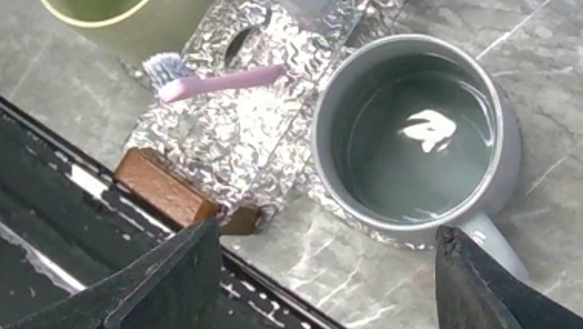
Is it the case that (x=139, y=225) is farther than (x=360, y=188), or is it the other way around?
(x=139, y=225)

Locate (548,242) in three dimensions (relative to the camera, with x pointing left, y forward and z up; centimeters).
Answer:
(-14.2, 35.8, -4.3)

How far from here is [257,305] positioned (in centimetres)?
40.7

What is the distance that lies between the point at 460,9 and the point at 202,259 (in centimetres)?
30.2

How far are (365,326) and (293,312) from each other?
0.045 metres

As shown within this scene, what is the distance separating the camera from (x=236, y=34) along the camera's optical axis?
0.357 meters

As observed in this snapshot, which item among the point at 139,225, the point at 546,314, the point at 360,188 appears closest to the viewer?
the point at 546,314

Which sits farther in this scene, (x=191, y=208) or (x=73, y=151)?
(x=73, y=151)

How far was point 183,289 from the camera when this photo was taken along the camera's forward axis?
11.8 centimetres

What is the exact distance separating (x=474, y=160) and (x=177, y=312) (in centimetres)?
28.4

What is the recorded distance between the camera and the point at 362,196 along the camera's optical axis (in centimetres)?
36.6

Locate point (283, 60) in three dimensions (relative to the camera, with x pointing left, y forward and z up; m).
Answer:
(0.003, 0.349, 0.054)

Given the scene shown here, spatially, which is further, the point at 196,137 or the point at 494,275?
the point at 196,137

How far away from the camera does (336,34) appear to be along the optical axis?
1.109ft

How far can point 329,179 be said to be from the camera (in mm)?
313

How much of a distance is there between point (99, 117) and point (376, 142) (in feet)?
0.648

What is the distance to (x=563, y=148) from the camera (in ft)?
1.184

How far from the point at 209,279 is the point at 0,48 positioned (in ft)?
1.352

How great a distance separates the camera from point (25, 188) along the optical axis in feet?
1.536

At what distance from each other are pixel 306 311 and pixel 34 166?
214 mm

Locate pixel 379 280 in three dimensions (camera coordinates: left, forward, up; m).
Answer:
(-0.052, 0.386, -0.067)

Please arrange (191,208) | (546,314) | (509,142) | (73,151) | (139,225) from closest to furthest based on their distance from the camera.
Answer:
(546,314), (509,142), (191,208), (139,225), (73,151)

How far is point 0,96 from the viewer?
48.8cm
